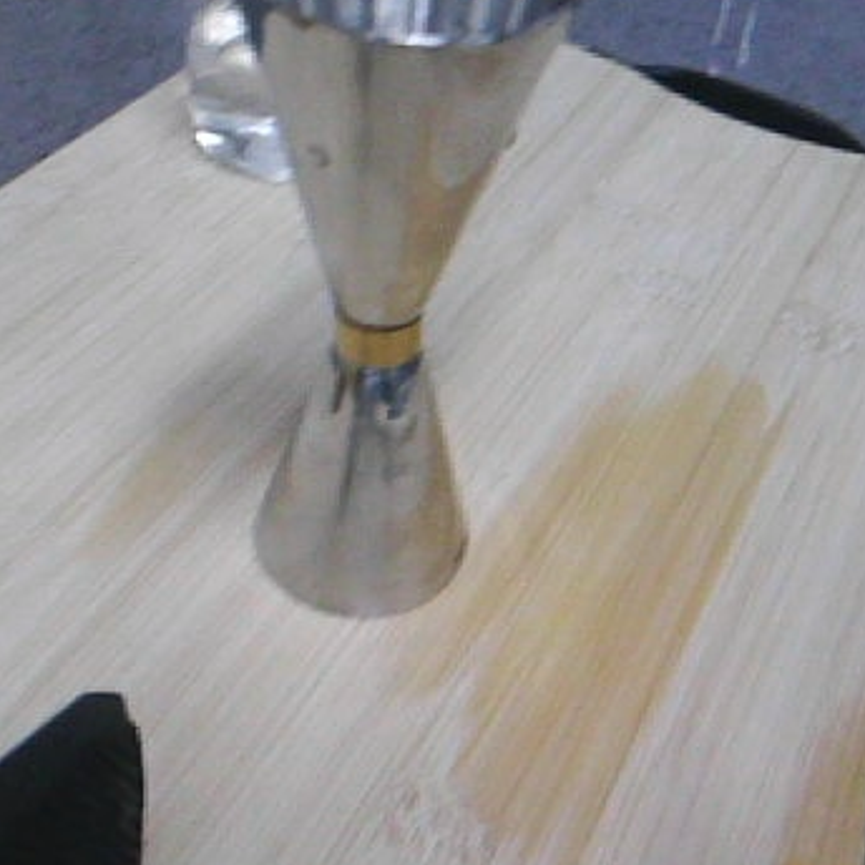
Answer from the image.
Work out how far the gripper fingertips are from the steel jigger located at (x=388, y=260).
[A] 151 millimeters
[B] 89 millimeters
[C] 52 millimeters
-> [B] 89 millimeters
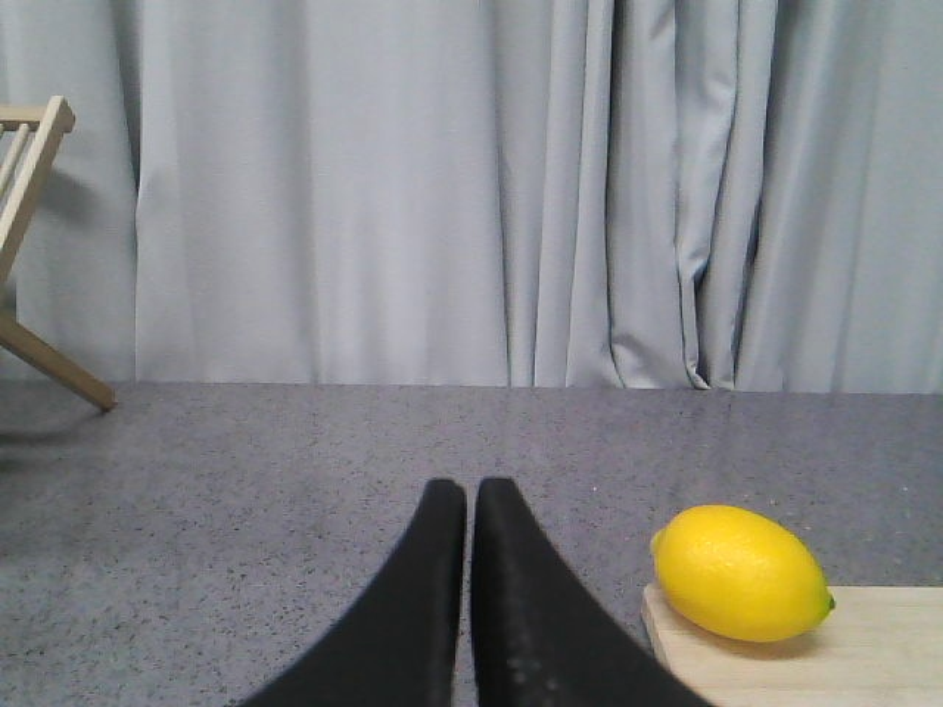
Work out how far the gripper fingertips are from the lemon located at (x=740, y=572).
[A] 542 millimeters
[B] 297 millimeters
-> [B] 297 millimeters
